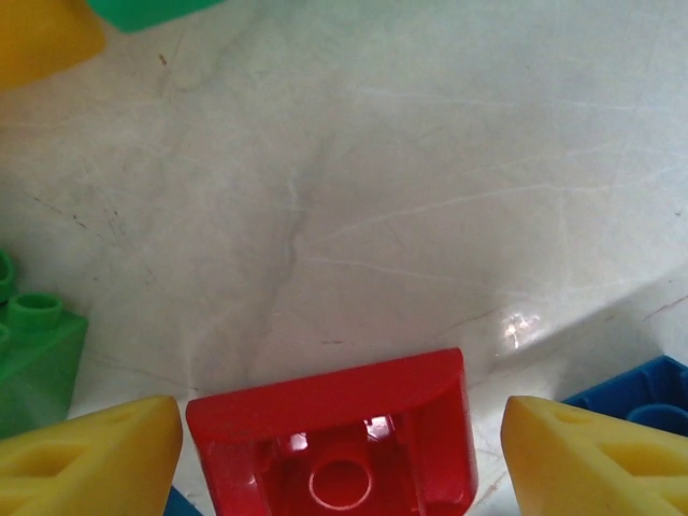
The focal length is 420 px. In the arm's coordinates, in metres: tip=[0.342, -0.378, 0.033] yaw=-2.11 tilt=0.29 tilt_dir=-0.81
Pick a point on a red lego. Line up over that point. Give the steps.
Red lego: at (334, 431)
Going straight down, the gripper lands at: (341, 419)
Error right in the image ≈ -0.003 m
Error up in the image ≈ 0.001 m
Image right, in the arm's axes = (cos(yaw), sin(yaw)) = (cos(-2.11), sin(-2.11)) = (-0.513, -0.858)
Image up, in the arm's axes = (-sin(yaw), cos(yaw)) = (0.858, -0.513)
Move = error right × image right + error up × image up = -0.003 × (-0.513, -0.858) + 0.001 × (0.858, -0.513) = (0.002, 0.002) m
Goal = tip + move = (0.342, -0.378) + (0.002, 0.002) = (0.344, -0.376) m
Distance to move = √(0.002² + 0.002²) = 0.003 m
Already lined up (within 0.02 m)? 0.003 < 0.02, so yes
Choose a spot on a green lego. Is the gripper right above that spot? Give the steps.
Green lego: at (38, 343)
Going straight down, the gripper lands at: (341, 419)
Error right in the image ≈ -0.059 m
Error up in the image ≈ 0.021 m
Image right, in the arm's axes = (cos(yaw), sin(yaw)) = (cos(-2.11), sin(-2.11)) = (-0.513, -0.858)
Image up, in the arm's axes = (-sin(yaw), cos(yaw)) = (0.858, -0.513)
Move = error right × image right + error up × image up = -0.059 × (-0.513, -0.858) + 0.021 × (0.858, -0.513) = (0.048, 0.040) m
Goal = tip + move = (0.342, -0.378) + (0.048, 0.040) = (0.390, -0.338) m
Distance to move = √(0.048² + 0.040²) = 0.062 m
Lined up (within 0.02 m)? 0.062 ≥ 0.02, so no
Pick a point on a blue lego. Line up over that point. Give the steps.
Blue lego: at (645, 391)
Going straight down, the gripper lands at: (341, 419)
Error right in the image ≈ 0.071 m
Error up in the image ≈ 0.002 m
Image right, in the arm's axes = (cos(yaw), sin(yaw)) = (cos(-2.11), sin(-2.11)) = (-0.513, -0.858)
Image up, in the arm's axes = (-sin(yaw), cos(yaw)) = (0.858, -0.513)
Move = error right × image right + error up × image up = 0.071 × (-0.513, -0.858) + 0.002 × (0.858, -0.513) = (-0.035, -0.062) m
Goal = tip + move = (0.342, -0.378) + (-0.035, -0.062) = (0.307, -0.440) m
Distance to move = √((-0.035)² + (-0.062)²) = 0.071 m
Already lined up (within 0.02 m)? 0.071 ≥ 0.02, so no
